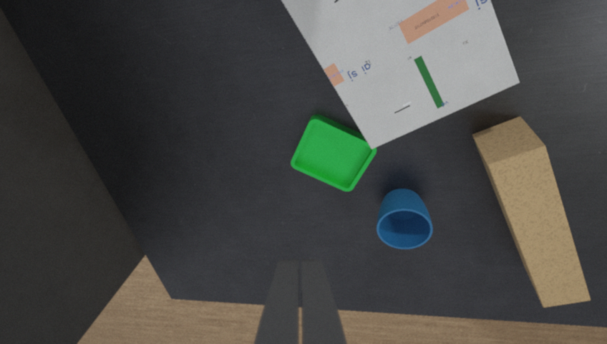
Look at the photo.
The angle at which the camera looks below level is 55°.
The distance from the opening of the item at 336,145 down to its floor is 10mm.
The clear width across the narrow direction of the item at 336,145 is 65mm.
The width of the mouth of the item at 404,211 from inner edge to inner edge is 58mm.
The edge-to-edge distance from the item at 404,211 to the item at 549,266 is 73mm.
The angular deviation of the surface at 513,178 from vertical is 90°.
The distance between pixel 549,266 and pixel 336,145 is 266mm.
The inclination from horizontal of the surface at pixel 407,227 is 79°.
